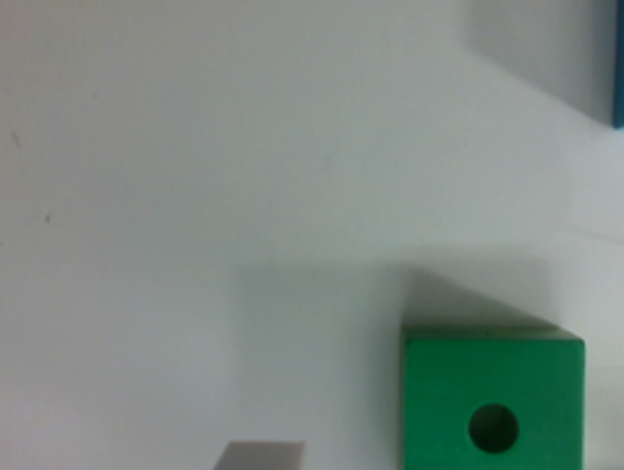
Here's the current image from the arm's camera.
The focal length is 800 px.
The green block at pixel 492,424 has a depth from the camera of 28.7 cm.
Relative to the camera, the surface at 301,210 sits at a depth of 29.4 cm.
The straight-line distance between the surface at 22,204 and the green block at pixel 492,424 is 18.9 cm.
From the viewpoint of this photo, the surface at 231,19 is 29.3 cm away.
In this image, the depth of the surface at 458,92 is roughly 28.9 cm.
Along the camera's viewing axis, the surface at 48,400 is 30.1 cm out.
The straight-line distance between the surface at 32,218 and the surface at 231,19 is 10.2 cm.
